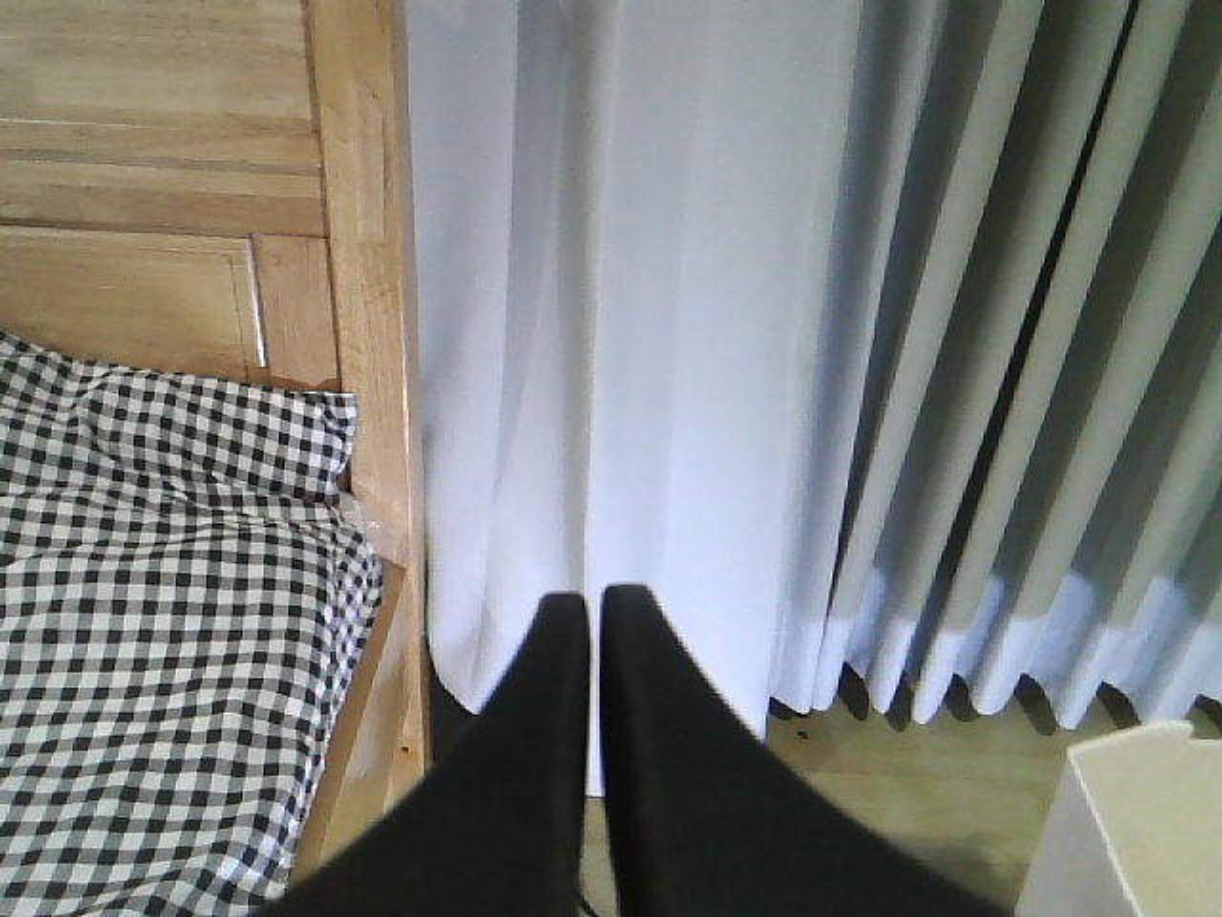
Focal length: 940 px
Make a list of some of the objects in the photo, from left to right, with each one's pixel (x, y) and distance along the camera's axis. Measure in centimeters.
- black white checkered blanket: [188, 597], 69.5 cm
- wooden bed frame: [216, 188], 78.9 cm
- white curtain: [883, 341], 107.4 cm

